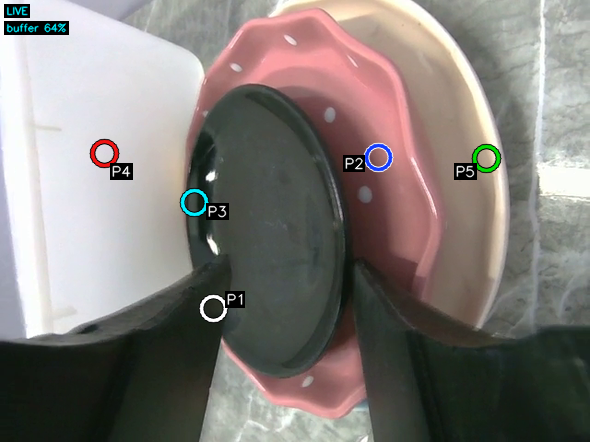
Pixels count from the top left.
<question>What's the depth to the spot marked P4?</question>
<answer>around 225 mm</answer>
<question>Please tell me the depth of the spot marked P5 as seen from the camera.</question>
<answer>around 117 mm</answer>
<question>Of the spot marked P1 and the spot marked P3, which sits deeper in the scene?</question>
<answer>the spot marked P3</answer>
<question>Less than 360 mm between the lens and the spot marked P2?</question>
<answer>yes</answer>
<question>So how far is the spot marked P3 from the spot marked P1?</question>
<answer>around 122 mm</answer>
